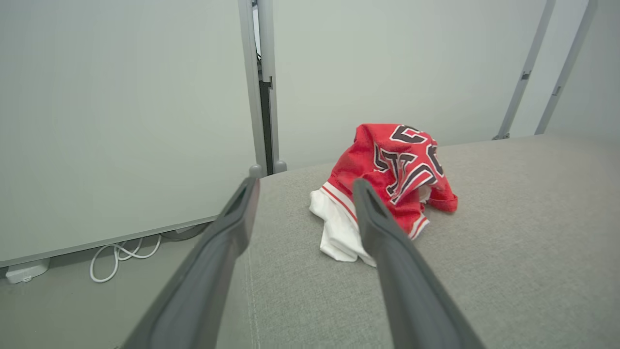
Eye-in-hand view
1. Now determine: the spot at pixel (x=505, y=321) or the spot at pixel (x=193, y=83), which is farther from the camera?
The spot at pixel (x=193, y=83)
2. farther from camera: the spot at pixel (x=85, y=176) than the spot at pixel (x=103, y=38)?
Yes
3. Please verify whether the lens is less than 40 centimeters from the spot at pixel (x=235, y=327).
Yes
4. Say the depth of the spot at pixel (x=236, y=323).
26.3 centimeters
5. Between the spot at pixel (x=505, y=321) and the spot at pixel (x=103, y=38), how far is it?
79.3 centimeters
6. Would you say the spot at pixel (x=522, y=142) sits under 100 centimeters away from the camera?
Yes
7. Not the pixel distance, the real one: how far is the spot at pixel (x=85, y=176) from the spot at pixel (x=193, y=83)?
36.9 centimeters
